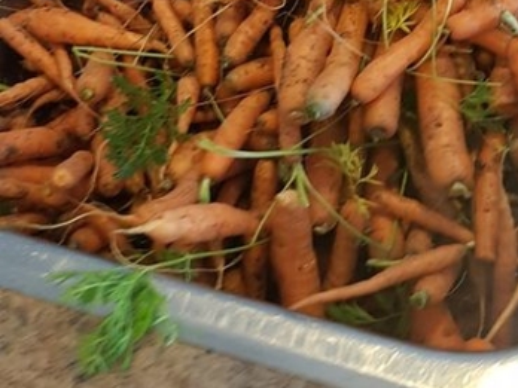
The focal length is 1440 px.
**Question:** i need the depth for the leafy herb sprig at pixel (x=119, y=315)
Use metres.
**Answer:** 0.823m

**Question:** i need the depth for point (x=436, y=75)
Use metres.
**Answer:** 0.994m

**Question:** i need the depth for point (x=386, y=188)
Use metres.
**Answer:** 0.980m

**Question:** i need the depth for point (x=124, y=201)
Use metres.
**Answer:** 1.030m

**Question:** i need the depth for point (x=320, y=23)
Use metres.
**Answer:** 1.010m

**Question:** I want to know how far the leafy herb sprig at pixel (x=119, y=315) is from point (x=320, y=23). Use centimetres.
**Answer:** 27.8cm

